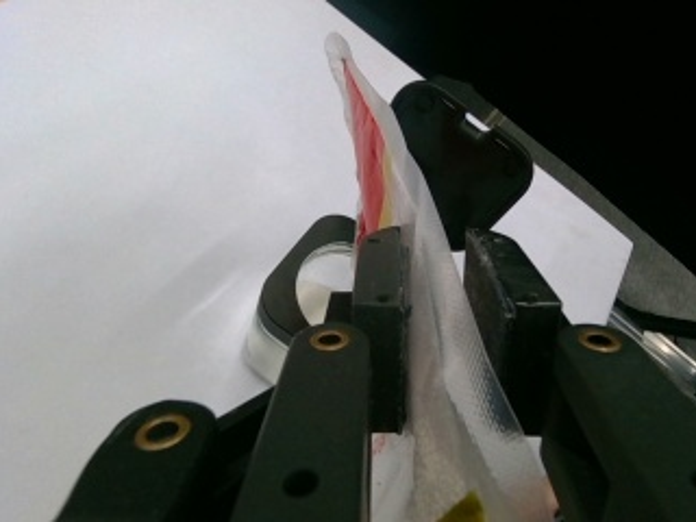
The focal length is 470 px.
A string stretched from the point at (94,279) to the point at (135,179) would measure 0.073 meters.
Weighing the point at (620,209) against the point at (140,270) for camera distance, the nearer is the point at (140,270).
The estimated distance from the point at (179,85) to the point at (275,264) is 0.159 meters.
The camera is separated from the point at (275,264) by 0.318 meters.
As far as I can tell, the point at (94,279) is 0.279 meters from the camera.
The point at (179,85) has a depth from the camera of 0.361 meters.
From the lens, the point at (288,120) is about 0.379 meters away.
The distance between the lens and the point at (135,179) is 0.316 meters.
